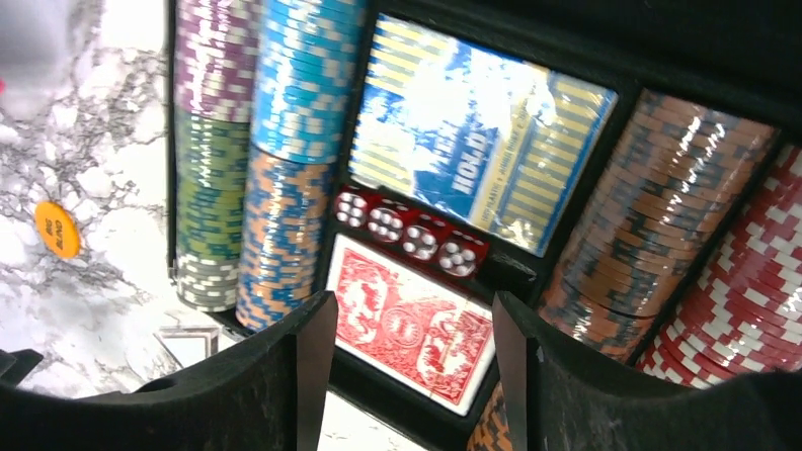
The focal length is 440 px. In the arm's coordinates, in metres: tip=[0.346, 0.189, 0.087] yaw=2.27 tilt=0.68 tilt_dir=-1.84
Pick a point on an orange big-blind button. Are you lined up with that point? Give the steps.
Orange big-blind button: pixel (55, 222)
Spot straight below the gripper: (462, 259)
Gap right in the image ≈ -0.360 m
Gap up in the image ≈ -0.026 m (measured parallel to the ground, though from here the point appears above the landing spot)
Image right, in the arm's axes = (cos(yaw), sin(yaw)) = (cos(2.27), sin(2.27)) = (-0.644, 0.765)
Image up, in the arm's axes = (-sin(yaw), cos(yaw)) = (-0.765, -0.644)
Move = gap right × image right + gap up × image up = -0.360 × (-0.644, 0.765) + (-0.026) × (-0.765, -0.644) = (0.252, -0.259) m
Target = tip + move = (0.346, 0.189) + (0.252, -0.259) = (0.598, -0.070) m
Length of the move = √(0.252² + (-0.259)²) = 0.361 m
Lined up (within 0.02 m)? 0.361 ≥ 0.02, so no
